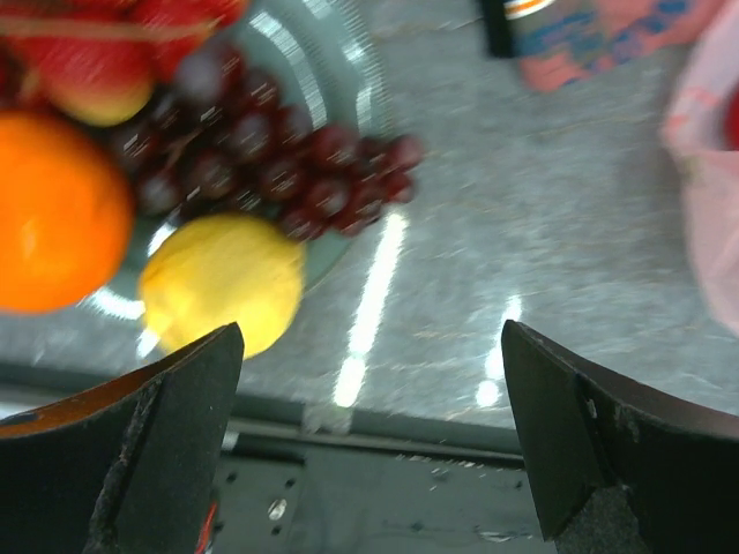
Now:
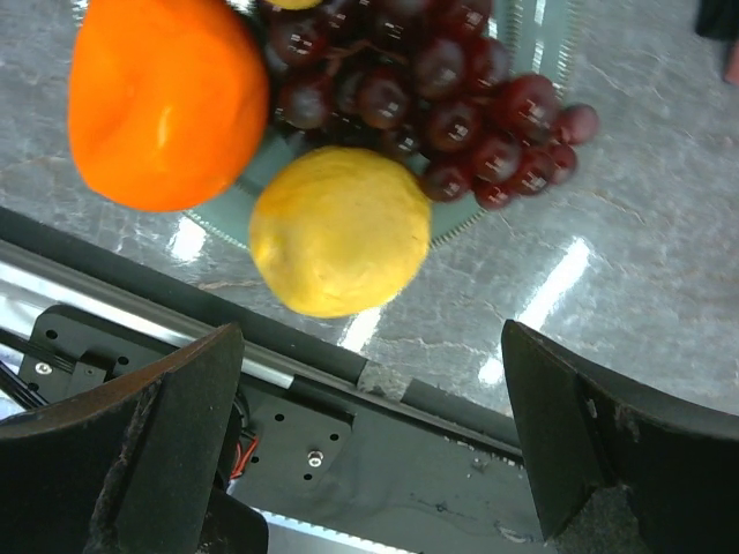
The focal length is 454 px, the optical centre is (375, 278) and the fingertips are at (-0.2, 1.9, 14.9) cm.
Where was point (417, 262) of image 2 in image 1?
[294, 298]
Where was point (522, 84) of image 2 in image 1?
[322, 135]
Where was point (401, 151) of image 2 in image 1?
[249, 209]
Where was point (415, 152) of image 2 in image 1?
[261, 207]
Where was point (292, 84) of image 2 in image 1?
[141, 180]
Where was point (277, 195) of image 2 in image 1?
[150, 270]
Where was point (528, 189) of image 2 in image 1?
[362, 215]
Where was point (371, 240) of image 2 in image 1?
[233, 288]
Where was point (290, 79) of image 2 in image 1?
[141, 177]
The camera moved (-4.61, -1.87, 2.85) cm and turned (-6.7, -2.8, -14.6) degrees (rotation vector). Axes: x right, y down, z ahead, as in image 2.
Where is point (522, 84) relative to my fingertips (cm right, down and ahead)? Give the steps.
Same point in image 1: (322, 135)
Lens distortion: small
Without the rotation = (322, 135) rotated by (6.7, 2.8, 14.6) degrees = (388, 69)
Disparity in x = 388 - 522 = -134 px
Pixels from centre = 388 - 375 = 13 px
Depth = (focal length * move right - pixels from centre * move ahead) / disparity = (454 * (-4.61) - 13 * 2.85) / (-134) = (-2092.94 - 37.05) / (-134) = -2129.99 / (-134) = 15.9 cm
Right of the camera = (x - centre x) * depth / focal length = (522 - 375) * 15.9 / 454 = 5.1 cm
Down from the camera = (y - centre y) * depth / focal length = (84 - 278) * 15.9 / 454 = -6.8 cm
From the fingertips = (right, down, depth) - fingertips = (5.1, -6.8, 15.9) - (-0.2, 1.9, 14.9) = (5.3, -8.7, 1.0) cm
Would closing now pinch that exact spot? no
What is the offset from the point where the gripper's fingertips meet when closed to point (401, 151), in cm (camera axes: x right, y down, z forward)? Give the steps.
Same point in image 1: (249, 209)
Lens distortion: small
Without the rotation = (249, 209) rotated by (6.7, 2.8, 14.6) degrees = (298, 128)
Disparity in x = 298 - 401 = -103 px
Pixels from centre = 298 - 375 = -77 px
Depth = (focal length * move right - pixels from centre * move ahead) / disparity = (454 * (-4.61) - (-77) * 2.85) / (-103) = (-2092.94 - (-219.45)) / (-103) = -1873.49 / (-103) = 18.2 cm
Right of the camera = (x - centre x) * depth / focal length = (401 - 375) * 18.2 / 454 = 1.0 cm
Down from the camera = (y - centre y) * depth / focal length = (151 - 278) * 18.2 / 454 = -5.1 cm
From the fingertips = (right, down, depth) - fingertips = (1.0, -5.1, 18.2) - (-0.2, 1.9, 14.9) = (1.2, -7.0, 3.3) cm
Would closing now pinch that exact spot? no
